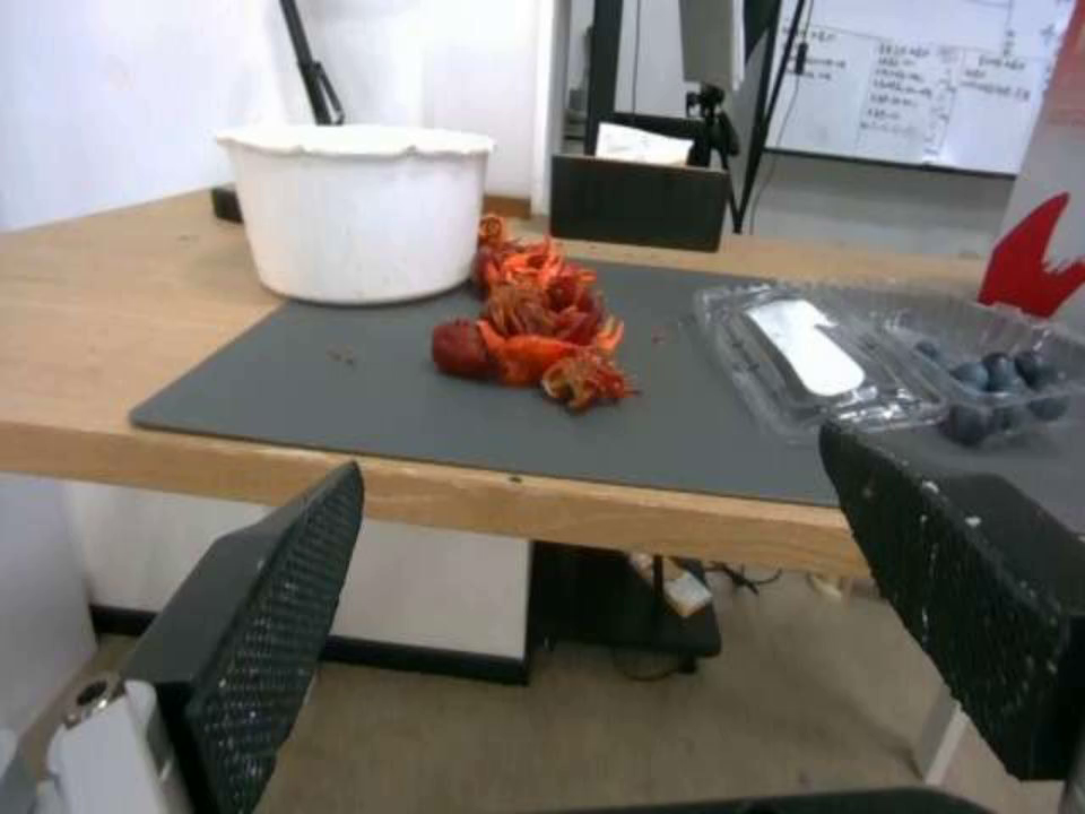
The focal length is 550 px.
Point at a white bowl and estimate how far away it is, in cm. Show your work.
Position in the image: (359, 213)
Edges: (243, 214), (479, 214)
Span in the image = 479 − 243 = 236 px
True span ≈ 18.3 cm
Distance from the camera = focal length × true span / span in the image = 550 × 18.3 / 236 = 42.6 cm
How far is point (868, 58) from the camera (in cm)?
226.6
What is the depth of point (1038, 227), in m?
0.51
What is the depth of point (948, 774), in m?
1.07
